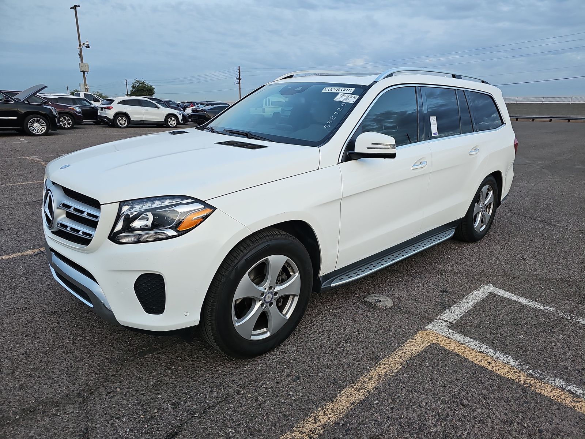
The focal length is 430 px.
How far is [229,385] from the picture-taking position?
256cm

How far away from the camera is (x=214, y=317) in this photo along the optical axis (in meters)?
2.46

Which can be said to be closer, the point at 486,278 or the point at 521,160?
the point at 486,278

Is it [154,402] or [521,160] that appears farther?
[521,160]

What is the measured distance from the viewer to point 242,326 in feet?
8.61

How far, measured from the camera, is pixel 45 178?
3.10 meters

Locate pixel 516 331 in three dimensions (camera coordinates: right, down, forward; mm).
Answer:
(1659, 831, 3189)

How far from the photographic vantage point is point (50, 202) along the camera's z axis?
282 centimetres

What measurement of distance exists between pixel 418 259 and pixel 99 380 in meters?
3.19

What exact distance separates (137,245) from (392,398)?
1658 mm

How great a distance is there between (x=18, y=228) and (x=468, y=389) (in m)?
5.08

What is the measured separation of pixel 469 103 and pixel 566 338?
2.54 metres

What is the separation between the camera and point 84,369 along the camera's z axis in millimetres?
2648

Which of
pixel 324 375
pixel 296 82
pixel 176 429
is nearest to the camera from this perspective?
pixel 176 429

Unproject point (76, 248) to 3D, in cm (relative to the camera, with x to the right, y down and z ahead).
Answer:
(-125, 17, 249)

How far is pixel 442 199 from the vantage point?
408 centimetres

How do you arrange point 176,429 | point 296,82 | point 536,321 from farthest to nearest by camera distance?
point 296,82, point 536,321, point 176,429

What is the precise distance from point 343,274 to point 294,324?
0.57 meters

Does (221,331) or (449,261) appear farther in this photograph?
(449,261)

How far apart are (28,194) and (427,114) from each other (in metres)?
6.19

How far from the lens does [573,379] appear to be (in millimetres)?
2662

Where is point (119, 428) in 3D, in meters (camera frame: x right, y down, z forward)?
(-0.88, 1.07, 2.21)

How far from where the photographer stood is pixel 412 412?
237 cm
